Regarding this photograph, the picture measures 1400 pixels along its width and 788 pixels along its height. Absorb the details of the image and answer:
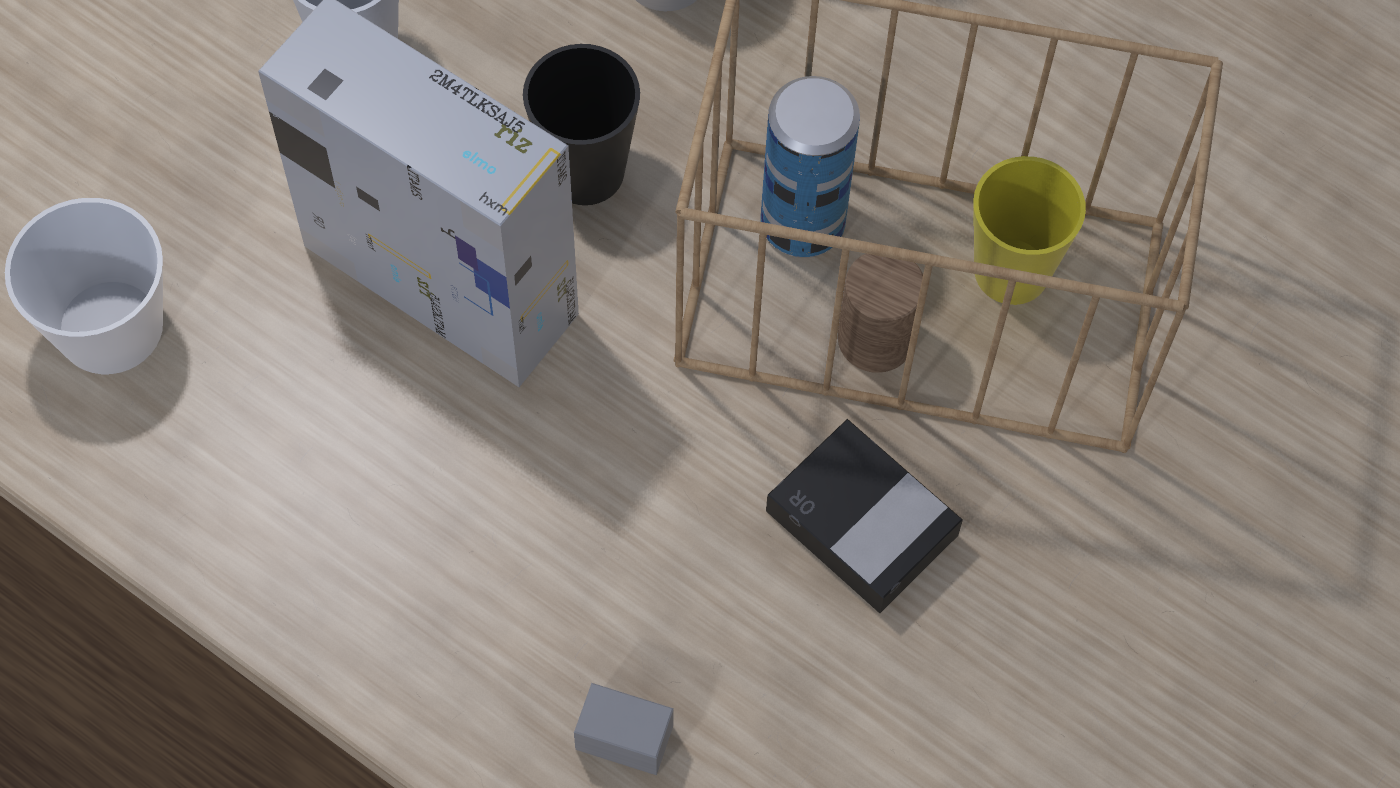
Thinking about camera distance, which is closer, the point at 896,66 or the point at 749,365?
the point at 749,365

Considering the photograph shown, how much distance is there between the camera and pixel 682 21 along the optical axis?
65.70 inches

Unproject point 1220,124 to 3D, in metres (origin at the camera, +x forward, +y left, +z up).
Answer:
(1.642, -0.332, 0.172)

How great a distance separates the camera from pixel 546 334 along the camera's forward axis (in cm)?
154.5

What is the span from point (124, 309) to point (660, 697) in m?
0.41

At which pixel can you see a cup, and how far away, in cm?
(586,110), 160.2 cm

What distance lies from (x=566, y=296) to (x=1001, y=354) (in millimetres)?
268

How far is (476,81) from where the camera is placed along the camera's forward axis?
164.8 cm

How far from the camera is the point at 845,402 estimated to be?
155.7 cm

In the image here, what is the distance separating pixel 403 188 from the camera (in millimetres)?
1415

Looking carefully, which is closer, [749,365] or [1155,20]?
[749,365]

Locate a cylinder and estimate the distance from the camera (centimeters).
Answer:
(878,312), 150.1 centimeters

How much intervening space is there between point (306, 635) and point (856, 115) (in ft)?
1.43

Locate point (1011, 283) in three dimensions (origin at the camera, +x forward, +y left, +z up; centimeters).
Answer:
(138.4, -16.7, 5.9)

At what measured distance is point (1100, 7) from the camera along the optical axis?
66.07 inches

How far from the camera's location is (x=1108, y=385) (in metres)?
1.56

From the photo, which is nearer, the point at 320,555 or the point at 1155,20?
the point at 320,555

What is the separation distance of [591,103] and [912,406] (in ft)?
0.90

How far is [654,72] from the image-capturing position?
1652mm
